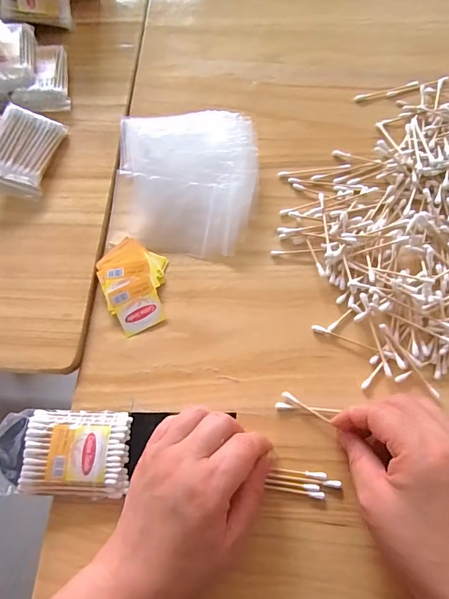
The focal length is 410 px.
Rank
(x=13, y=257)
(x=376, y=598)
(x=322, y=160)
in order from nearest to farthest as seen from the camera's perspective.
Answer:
(x=376, y=598) < (x=13, y=257) < (x=322, y=160)

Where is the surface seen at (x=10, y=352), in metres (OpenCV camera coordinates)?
(-0.179, 0.044, 0.343)

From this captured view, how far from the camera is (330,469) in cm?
30.5

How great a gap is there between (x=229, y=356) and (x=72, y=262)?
0.545ft

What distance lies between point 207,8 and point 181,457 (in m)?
0.519

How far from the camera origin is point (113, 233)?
1.287ft

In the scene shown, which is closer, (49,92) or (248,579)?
(248,579)

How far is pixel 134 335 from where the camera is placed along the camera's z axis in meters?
0.351

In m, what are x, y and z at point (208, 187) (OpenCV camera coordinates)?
(-0.015, -0.102, 0.376)

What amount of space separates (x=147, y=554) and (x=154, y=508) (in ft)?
0.080

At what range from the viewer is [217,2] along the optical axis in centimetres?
50.5

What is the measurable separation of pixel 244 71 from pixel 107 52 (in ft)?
0.535

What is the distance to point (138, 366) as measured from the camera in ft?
1.120

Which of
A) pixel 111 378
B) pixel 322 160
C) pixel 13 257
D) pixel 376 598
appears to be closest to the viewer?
pixel 376 598

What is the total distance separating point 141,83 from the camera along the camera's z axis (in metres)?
0.461

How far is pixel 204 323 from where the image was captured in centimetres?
35.1

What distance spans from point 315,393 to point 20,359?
24.3 centimetres

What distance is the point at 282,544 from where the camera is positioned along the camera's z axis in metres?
0.290

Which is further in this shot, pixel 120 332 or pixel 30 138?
pixel 30 138

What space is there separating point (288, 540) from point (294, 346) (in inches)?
5.59

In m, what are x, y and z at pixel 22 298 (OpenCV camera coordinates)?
(-0.179, -0.001, 0.362)

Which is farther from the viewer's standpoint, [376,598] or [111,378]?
[111,378]

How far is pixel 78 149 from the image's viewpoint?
0.422m
